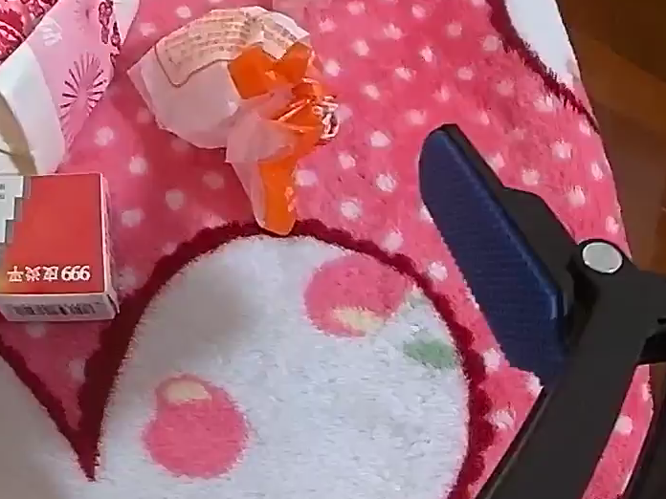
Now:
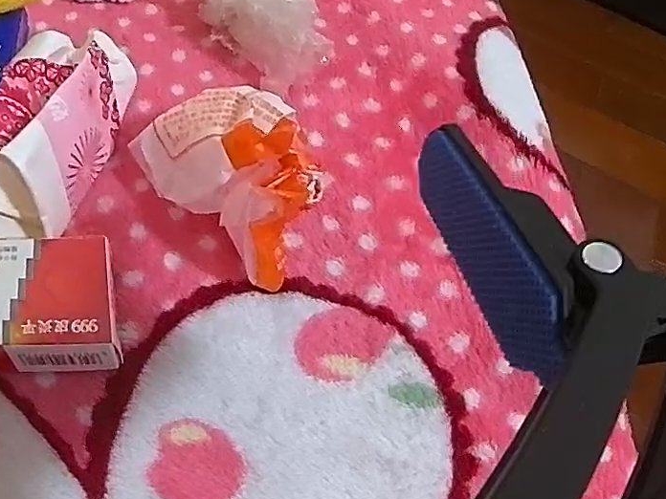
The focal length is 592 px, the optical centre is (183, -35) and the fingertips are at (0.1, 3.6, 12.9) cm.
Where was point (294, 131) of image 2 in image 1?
[308, 57]
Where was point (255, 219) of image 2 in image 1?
[264, 156]
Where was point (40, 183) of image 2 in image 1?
[29, 114]
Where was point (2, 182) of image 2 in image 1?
out of view
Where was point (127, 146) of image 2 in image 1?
[128, 73]
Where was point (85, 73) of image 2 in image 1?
out of view
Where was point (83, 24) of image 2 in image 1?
out of view
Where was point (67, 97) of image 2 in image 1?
[61, 18]
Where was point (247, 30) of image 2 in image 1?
out of view
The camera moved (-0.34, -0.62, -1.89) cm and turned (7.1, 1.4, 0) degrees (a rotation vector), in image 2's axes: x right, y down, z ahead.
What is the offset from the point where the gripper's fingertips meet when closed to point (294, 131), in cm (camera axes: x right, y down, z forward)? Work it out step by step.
Same point in image 1: (308, 57)
Lens distortion: small
Corrected for the turn = (308, 57) rotated by (-7.1, -1.4, 0) degrees = (296, 133)
Shift in x = 296 − 294 = 2 px, too small to triangulate
Depth ≈ 18.4 cm
Right of the camera ≈ 3.6 cm
Down from the camera ≈ 5.4 cm
Offset = (right, down, depth) − fingertips = (3.6, 5.4, 18.4) − (0.1, 3.6, 12.9) = (3.5, 1.8, 5.5) cm
Is that point where the fingertips would close? no
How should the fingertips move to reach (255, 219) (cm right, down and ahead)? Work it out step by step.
Same point in image 1: (264, 156)
Lens distortion: too large to triangulate
Depth ≈ 16.6 cm
Right of the camera ≈ 2.2 cm
Down from the camera ≈ 7.7 cm
Offset = (right, down, depth) − fingertips = (2.2, 7.7, 16.6) − (0.1, 3.6, 12.9) = (2.1, 4.1, 3.7) cm
Is that point where the fingertips would close? no
